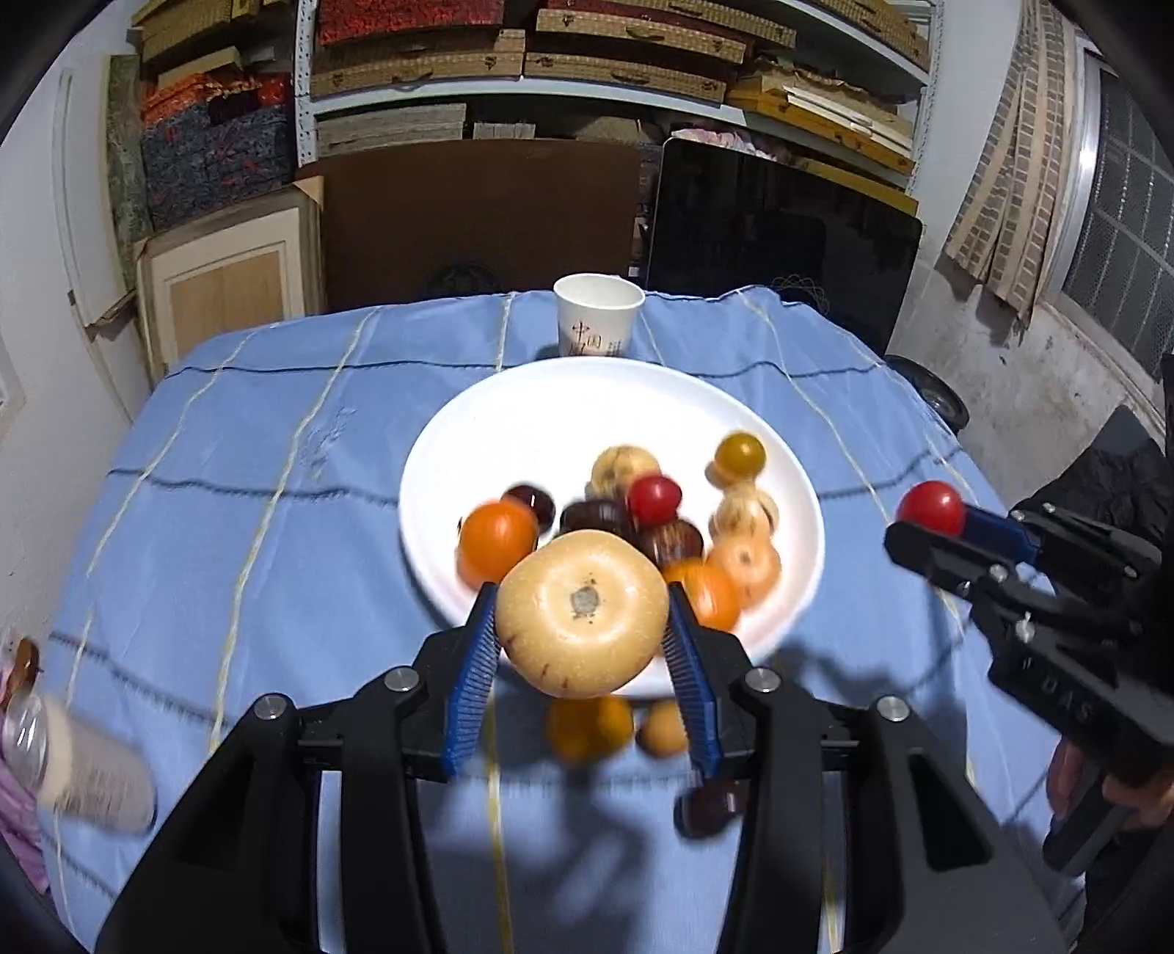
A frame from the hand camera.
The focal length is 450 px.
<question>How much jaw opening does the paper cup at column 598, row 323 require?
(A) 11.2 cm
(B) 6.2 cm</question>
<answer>B</answer>
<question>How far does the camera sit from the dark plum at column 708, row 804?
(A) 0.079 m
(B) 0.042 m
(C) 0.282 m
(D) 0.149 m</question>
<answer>D</answer>
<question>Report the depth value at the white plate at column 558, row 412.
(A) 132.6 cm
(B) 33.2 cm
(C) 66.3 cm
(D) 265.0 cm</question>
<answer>B</answer>
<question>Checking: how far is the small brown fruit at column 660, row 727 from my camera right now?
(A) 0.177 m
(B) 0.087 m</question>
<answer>A</answer>
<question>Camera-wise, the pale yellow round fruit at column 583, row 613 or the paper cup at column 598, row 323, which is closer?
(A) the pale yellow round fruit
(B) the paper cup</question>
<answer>A</answer>
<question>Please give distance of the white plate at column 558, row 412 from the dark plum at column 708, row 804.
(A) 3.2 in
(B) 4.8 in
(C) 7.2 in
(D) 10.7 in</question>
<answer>D</answer>
